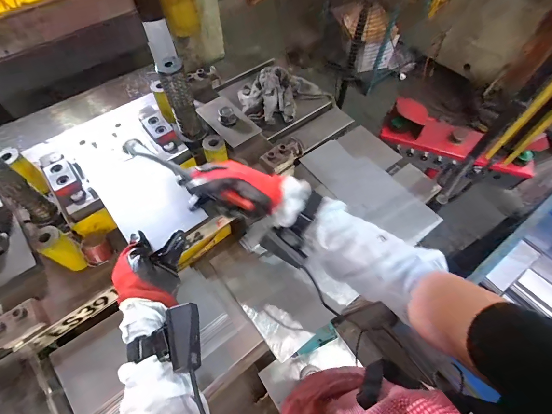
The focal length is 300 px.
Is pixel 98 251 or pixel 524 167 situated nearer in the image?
pixel 98 251

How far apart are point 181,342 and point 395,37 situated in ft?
8.947

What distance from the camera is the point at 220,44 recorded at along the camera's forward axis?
3.316 ft

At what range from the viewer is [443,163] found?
1.233 metres

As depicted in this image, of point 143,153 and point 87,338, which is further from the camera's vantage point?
point 87,338

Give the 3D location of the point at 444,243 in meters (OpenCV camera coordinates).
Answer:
(1.028, 0.222, 1.822)

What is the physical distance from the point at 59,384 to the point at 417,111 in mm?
1276

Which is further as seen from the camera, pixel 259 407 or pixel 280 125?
pixel 259 407

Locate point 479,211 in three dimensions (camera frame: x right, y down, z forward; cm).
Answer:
(102.3, 2.2, 150.1)

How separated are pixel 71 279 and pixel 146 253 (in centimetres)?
19.3

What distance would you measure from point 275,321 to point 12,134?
1.246 meters

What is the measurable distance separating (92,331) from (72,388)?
8.9cm

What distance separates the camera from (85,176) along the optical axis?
0.520m

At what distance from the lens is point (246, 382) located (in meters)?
1.252

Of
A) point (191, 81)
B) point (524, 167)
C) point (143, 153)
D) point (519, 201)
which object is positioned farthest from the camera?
point (519, 201)

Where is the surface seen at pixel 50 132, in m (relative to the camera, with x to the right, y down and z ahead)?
(-0.857, -0.284, 1.129)

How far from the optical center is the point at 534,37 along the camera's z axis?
186.0 cm

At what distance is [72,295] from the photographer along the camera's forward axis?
0.506m

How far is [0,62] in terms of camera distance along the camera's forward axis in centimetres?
30.0

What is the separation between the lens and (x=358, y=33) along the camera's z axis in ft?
4.653

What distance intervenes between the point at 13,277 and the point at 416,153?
1.329 metres

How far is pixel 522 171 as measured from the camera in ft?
3.716

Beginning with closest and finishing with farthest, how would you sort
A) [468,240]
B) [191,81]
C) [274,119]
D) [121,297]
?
[121,297], [191,81], [274,119], [468,240]
